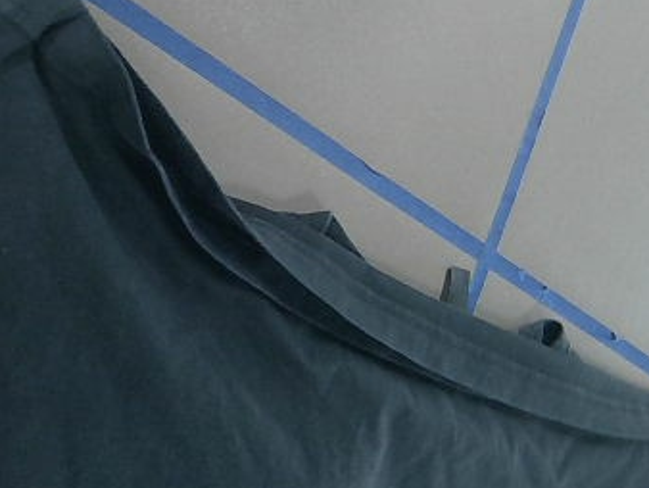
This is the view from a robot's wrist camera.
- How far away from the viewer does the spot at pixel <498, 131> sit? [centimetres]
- 48.7 centimetres
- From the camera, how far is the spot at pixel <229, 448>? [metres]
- 0.388 metres
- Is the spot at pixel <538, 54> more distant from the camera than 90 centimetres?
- no
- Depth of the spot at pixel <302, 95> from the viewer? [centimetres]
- 40.4 centimetres
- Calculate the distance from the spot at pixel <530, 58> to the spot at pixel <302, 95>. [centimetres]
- 15.6 centimetres
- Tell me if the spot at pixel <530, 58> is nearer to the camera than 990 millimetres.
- yes
